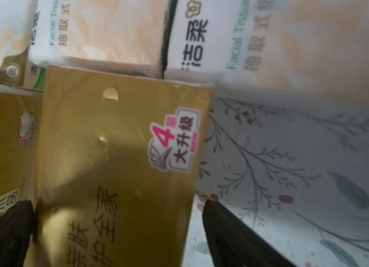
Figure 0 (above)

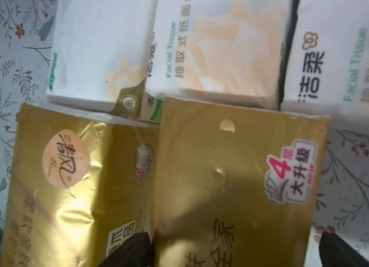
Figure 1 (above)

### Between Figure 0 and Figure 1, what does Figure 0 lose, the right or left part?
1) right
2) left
2

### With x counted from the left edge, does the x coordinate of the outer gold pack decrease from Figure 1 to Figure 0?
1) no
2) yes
2

